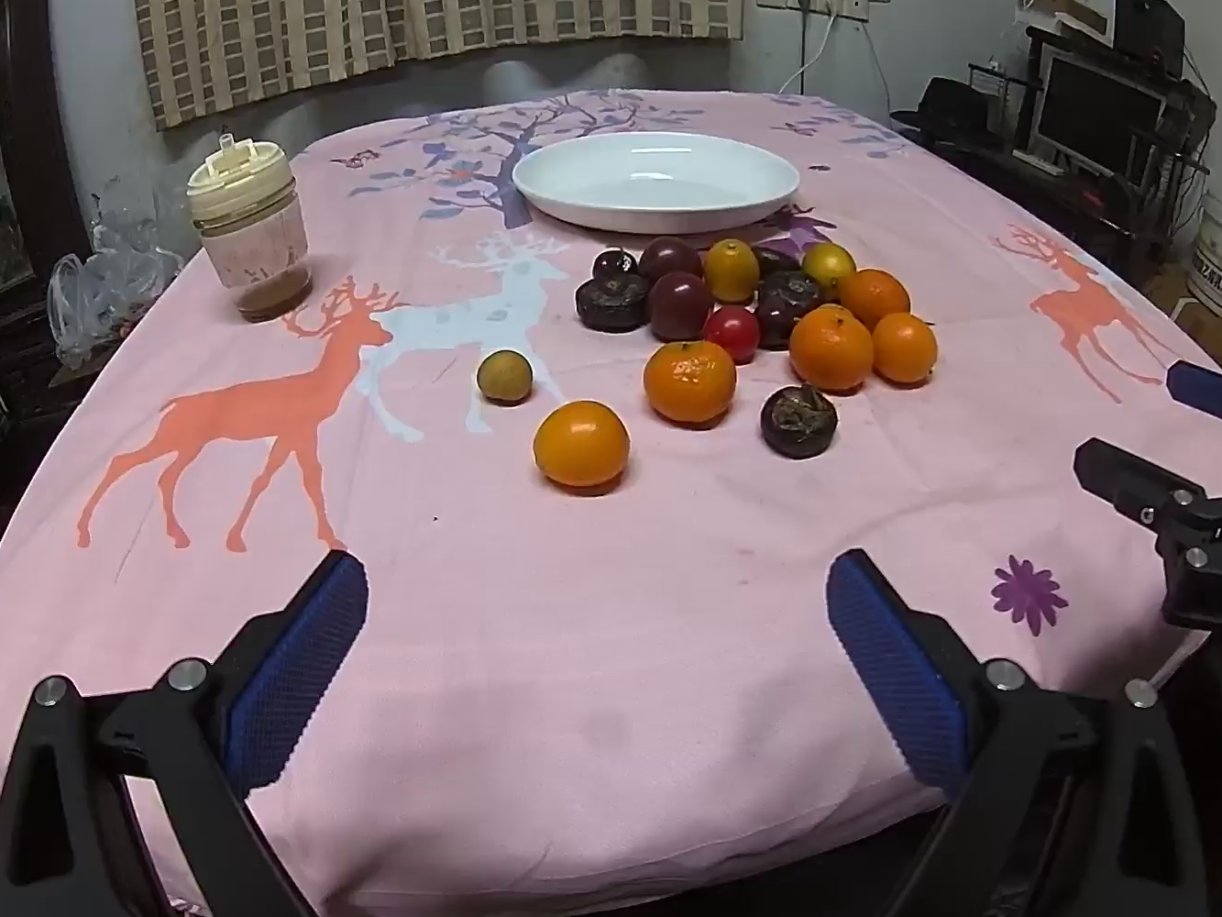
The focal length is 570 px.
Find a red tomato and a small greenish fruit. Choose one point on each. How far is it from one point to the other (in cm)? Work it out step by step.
Red tomato: pixel (732, 332), depth ≈ 29.1 cm
Small greenish fruit: pixel (507, 375), depth ≈ 27.4 cm
Difference across the image ≈ 11.8 cm
Depth difference = 29.1 − 27.4 = 1.7 cm
Total distance = √(difference across the image² + depth difference²) = √(11.8² + 1.7²) = 11.9 cm
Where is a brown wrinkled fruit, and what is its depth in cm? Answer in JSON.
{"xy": [800, 419], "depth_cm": 24.0}
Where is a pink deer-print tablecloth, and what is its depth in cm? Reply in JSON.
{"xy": [511, 668], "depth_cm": 16.8}
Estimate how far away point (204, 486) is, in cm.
23.9
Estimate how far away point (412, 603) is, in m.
0.191
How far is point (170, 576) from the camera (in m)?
0.193
